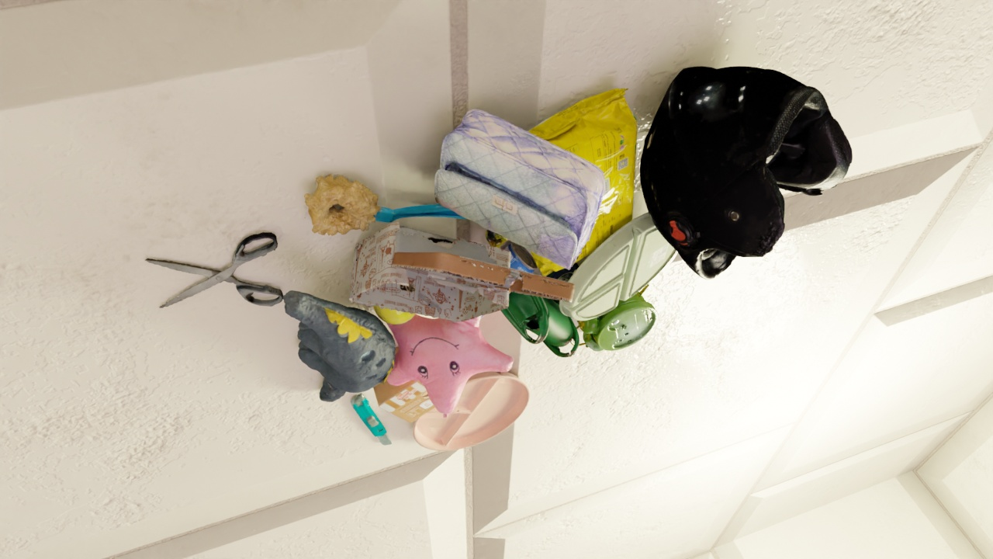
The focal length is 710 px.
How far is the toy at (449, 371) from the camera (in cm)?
103.0
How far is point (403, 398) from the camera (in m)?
1.095
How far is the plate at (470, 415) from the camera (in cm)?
131.7
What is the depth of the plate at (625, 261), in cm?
106.1
